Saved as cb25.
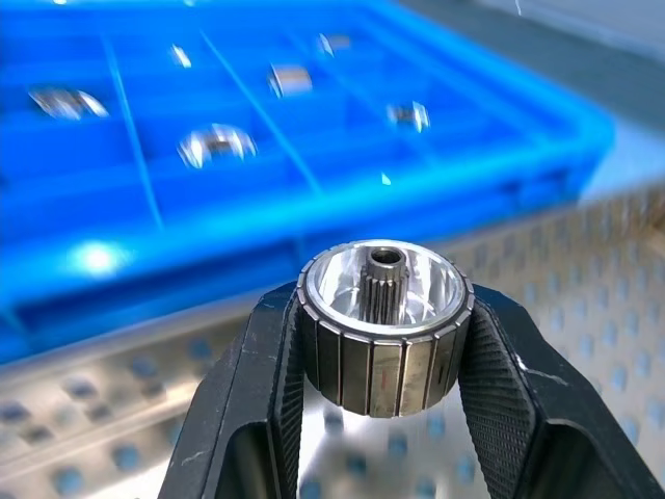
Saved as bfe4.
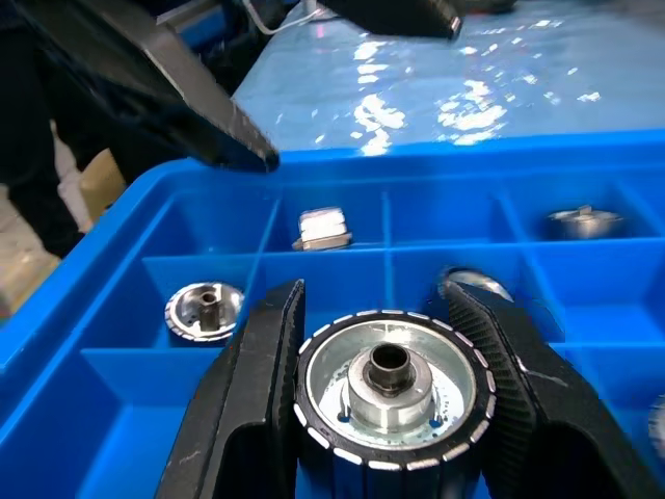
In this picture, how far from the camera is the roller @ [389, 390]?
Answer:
2.7 inches.
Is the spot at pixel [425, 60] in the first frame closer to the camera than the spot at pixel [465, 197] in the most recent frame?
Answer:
No.
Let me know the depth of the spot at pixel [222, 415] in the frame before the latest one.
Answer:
2.3 inches.
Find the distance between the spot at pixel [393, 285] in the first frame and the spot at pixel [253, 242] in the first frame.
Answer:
2.1 inches.
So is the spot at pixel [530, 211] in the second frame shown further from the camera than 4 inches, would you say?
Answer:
Yes.
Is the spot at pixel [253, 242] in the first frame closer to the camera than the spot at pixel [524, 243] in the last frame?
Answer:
Yes.
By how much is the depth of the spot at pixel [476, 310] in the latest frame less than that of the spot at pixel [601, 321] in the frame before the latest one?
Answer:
3.6 inches.
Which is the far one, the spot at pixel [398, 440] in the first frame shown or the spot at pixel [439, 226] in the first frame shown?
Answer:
The spot at pixel [439, 226] in the first frame shown.
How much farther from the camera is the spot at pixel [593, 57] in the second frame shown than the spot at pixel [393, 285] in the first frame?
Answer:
13.9 inches.
